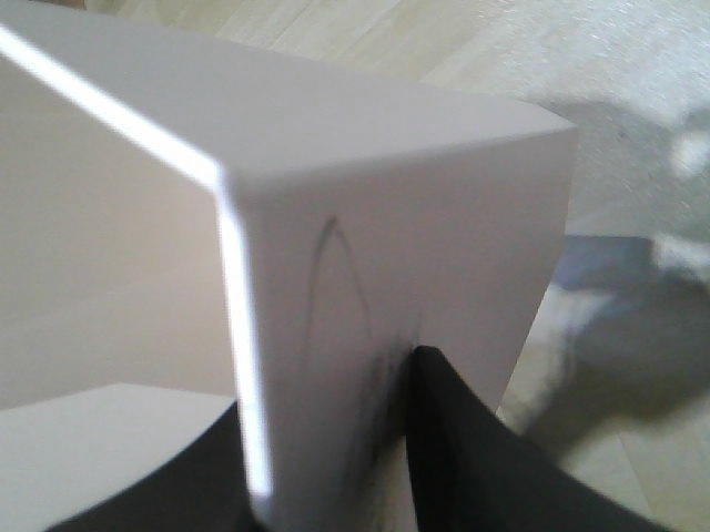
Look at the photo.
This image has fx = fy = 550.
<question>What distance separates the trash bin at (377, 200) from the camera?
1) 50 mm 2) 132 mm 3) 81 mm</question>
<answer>3</answer>
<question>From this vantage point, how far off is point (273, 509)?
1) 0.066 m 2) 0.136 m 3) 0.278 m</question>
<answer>1</answer>
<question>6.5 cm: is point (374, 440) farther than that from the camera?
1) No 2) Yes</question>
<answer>2</answer>
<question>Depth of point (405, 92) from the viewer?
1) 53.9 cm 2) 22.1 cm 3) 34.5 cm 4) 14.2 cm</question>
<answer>4</answer>
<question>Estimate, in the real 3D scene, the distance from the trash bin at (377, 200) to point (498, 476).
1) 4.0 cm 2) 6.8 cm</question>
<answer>1</answer>
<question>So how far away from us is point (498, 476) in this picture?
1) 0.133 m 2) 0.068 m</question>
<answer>2</answer>
